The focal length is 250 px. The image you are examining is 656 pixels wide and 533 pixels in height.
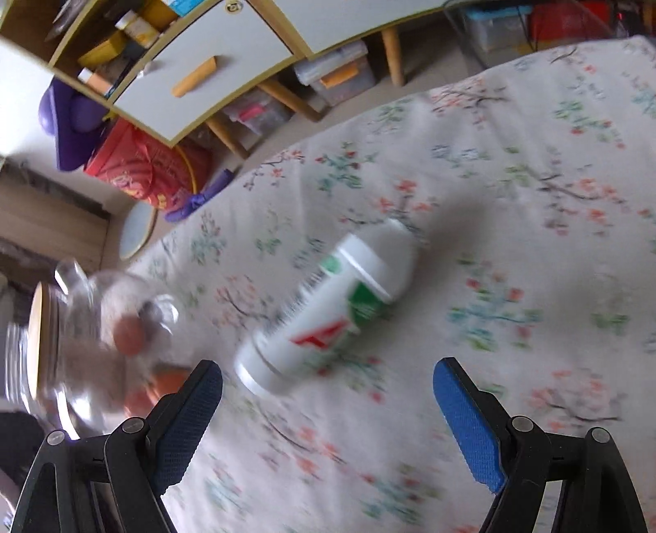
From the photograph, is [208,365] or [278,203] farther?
[278,203]

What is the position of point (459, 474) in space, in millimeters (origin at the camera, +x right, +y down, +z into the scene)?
(73, 111, 113)

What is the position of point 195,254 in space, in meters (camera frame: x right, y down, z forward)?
(-0.131, -0.018, 0.258)

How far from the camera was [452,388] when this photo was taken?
0.087m

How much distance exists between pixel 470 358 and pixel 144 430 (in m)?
0.150

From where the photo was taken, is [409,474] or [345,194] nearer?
[409,474]

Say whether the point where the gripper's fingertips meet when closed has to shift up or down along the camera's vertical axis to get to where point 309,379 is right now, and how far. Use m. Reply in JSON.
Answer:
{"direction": "down", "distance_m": 0.030}

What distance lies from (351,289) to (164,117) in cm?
66.2

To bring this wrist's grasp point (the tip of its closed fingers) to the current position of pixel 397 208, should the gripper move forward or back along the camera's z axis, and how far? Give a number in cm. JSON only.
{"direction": "forward", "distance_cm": 4.7}

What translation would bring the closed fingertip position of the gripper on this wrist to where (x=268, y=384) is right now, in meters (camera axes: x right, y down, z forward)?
(-0.034, 0.026, 0.017)

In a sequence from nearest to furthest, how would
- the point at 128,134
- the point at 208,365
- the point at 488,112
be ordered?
1. the point at 208,365
2. the point at 488,112
3. the point at 128,134

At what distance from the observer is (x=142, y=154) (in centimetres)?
65.8

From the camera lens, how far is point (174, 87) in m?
0.448

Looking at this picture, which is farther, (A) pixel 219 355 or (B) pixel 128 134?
(B) pixel 128 134

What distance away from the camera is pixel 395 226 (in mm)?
148

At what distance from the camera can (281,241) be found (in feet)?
0.688

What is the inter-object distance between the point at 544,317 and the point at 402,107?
0.611 feet

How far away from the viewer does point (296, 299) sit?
15.0 cm

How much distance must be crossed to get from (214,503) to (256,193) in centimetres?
28.3

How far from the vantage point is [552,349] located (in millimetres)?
112

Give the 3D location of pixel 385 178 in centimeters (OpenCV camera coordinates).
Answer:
(4.1, -6.6, 18.6)

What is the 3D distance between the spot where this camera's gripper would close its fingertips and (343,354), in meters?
0.038

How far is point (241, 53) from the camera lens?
418 millimetres

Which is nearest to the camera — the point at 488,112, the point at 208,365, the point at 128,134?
the point at 208,365

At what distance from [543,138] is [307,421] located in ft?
0.827

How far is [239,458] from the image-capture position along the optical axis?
0.567ft

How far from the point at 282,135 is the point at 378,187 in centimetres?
65.1
